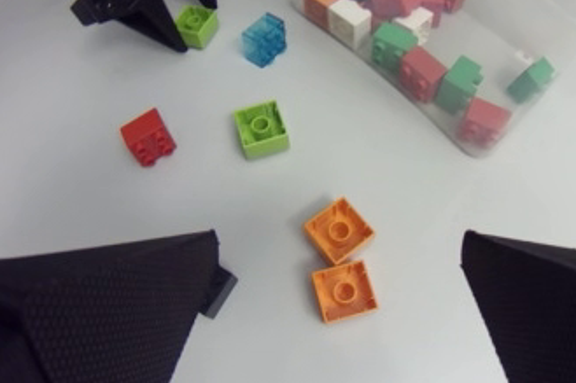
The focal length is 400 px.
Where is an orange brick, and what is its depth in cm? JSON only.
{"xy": [344, 287], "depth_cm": 22.3}
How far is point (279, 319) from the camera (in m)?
0.224
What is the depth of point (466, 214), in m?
0.266
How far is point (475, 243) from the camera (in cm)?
9.8
